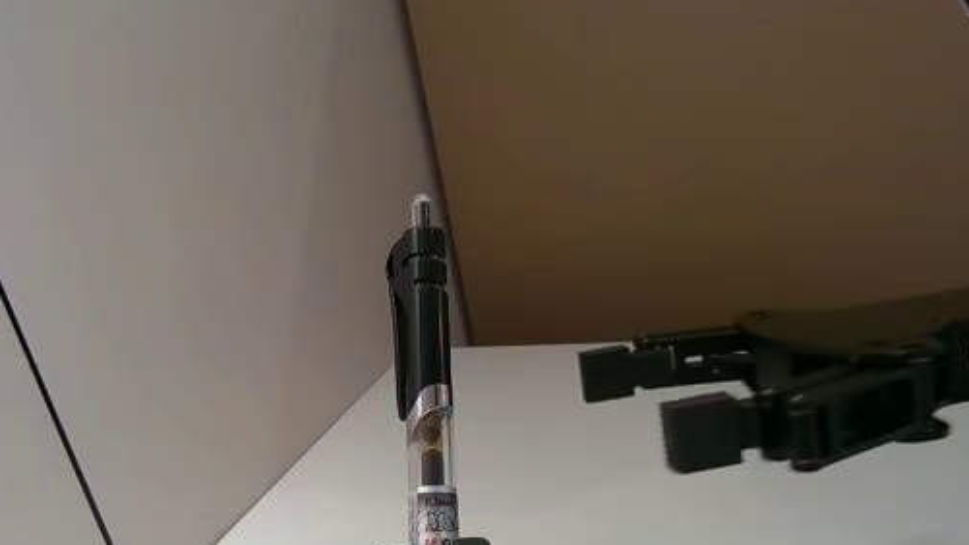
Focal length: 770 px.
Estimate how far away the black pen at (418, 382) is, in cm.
18.9
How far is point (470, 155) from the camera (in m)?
0.871
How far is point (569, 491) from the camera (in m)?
0.543
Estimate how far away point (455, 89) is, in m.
0.848
